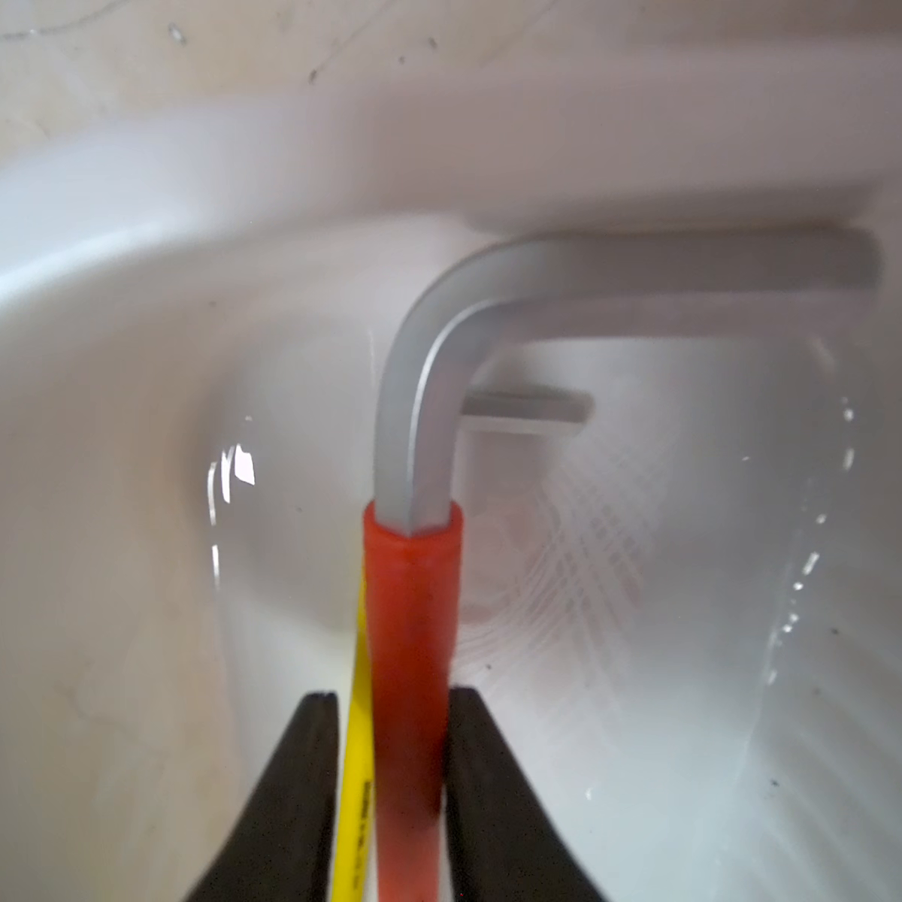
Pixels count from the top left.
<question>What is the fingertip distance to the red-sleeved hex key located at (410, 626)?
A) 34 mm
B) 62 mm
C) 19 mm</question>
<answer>A)</answer>
